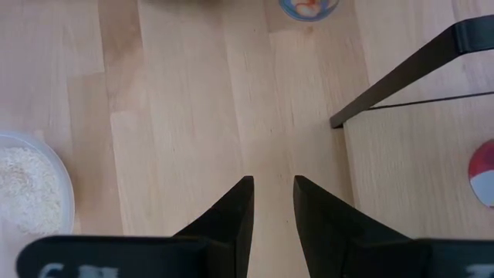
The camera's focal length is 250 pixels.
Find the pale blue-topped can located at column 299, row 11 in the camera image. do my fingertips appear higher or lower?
Lower
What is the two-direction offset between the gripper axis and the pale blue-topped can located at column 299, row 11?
Right 41 mm, then up 95 mm
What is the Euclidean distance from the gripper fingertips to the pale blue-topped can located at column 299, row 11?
Approximately 220 mm
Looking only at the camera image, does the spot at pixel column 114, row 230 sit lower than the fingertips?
Yes
